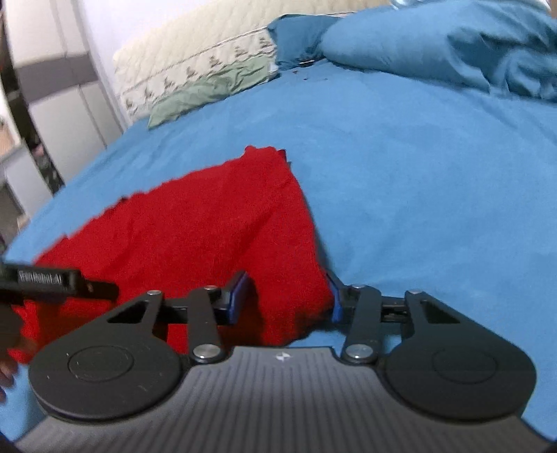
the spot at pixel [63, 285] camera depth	119 mm.
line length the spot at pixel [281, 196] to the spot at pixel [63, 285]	160 mm.
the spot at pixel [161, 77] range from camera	1190 mm.
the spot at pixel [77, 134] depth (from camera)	1119 mm.
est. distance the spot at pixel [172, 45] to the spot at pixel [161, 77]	201 mm.
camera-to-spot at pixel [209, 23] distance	1085 mm.
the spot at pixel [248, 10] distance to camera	1072 mm.
